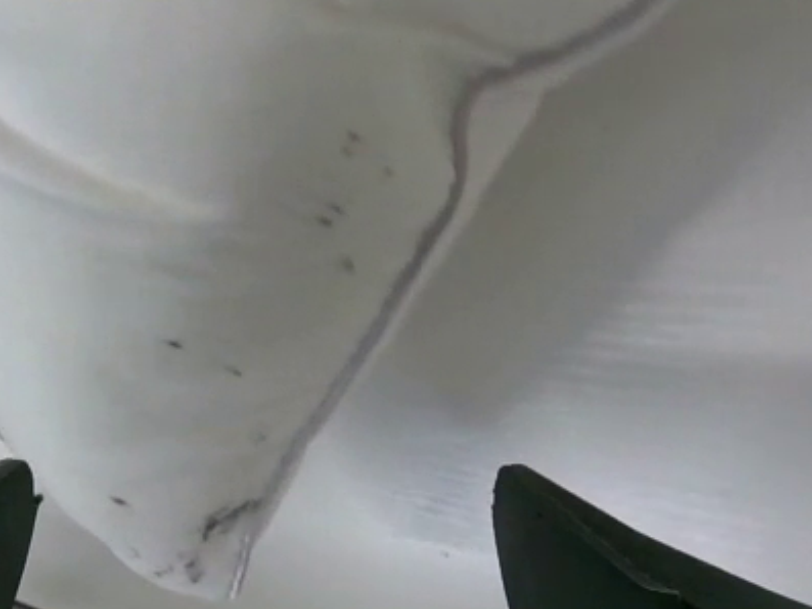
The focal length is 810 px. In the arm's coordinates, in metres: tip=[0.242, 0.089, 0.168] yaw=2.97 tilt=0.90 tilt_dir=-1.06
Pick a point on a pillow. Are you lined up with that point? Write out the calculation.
Pillow: pixel (207, 121)
Spot straight below the gripper: (563, 354)
Error right in the picture ≈ -0.009 m
Error up in the picture ≈ 0.063 m
Picture right, in the arm's axes = (cos(yaw), sin(yaw)) = (cos(2.97), sin(2.97)) = (-0.985, 0.171)
Picture up, in the arm's axes = (-sin(yaw), cos(yaw)) = (-0.171, -0.985)
Move = error right * picture right + error up * picture up = -0.009 * (-0.985, 0.171) + 0.063 * (-0.171, -0.985) = (-0.002, -0.064) m
Goal = tip + move = (0.242, 0.089) + (-0.002, -0.064) = (0.240, 0.025) m
Length of the move = sqrt((-0.002)^2 + (-0.064)^2) = 0.064 m
Lined up (within 0.02 m)? 0.064 >= 0.02, so no
